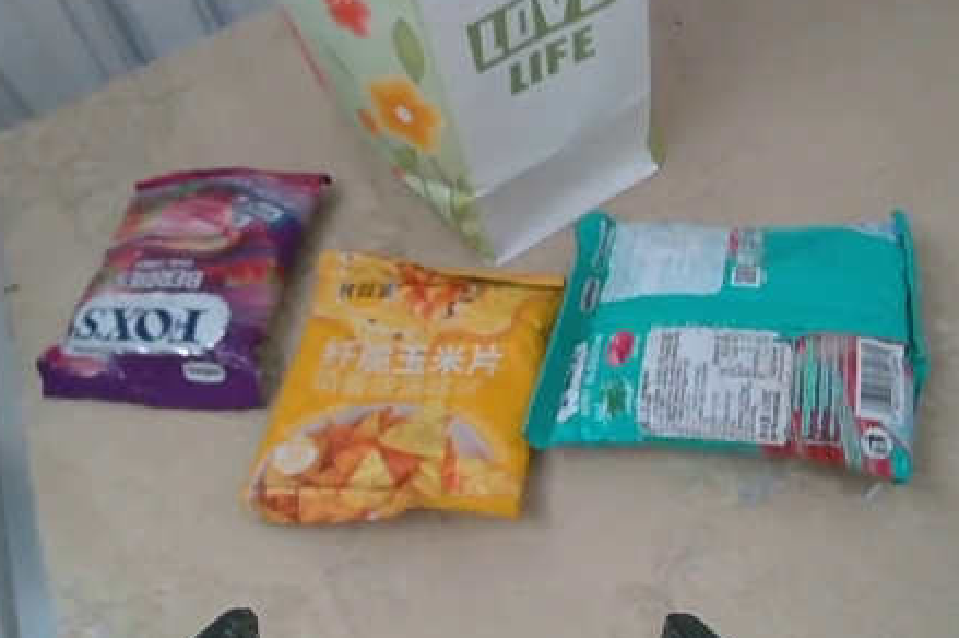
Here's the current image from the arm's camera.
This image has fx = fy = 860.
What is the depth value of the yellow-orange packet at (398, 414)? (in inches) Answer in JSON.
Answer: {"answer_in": 15.5}
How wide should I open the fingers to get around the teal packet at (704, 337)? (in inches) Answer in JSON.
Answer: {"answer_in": 6.0}
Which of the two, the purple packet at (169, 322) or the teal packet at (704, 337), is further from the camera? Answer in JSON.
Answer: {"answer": "purple packet"}
